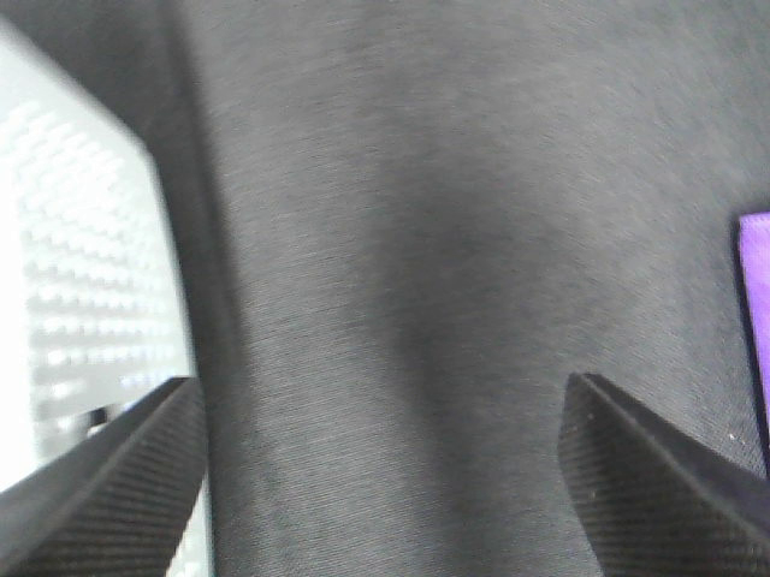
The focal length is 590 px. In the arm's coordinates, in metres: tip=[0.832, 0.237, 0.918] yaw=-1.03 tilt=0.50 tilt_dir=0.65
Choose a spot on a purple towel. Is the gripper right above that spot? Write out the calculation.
Purple towel: pixel (754, 225)
Where the gripper would land: (396, 371)
Offset right in the image ≈ 0.177 m
Offset up in the image ≈ 0.075 m
Image right, in the arm's axes = (cos(yaw), sin(yaw)) = (cos(-1.03), sin(-1.03)) = (0.515, -0.857)
Image up, in the arm's axes = (-sin(yaw), cos(yaw)) = (0.857, 0.515)
Move = offset right × image right + offset up × image up = 0.177 × (0.515, -0.857) + 0.075 × (0.857, 0.515) = (0.155, -0.113) m
New position = tip + move = (0.832, 0.237) + (0.155, -0.113) = (0.987, 0.124) m
Distance to move = √(0.155² + (-0.113)²) = 0.192 m
Lined up (within 0.02 m)? 0.192 ≥ 0.02, so no
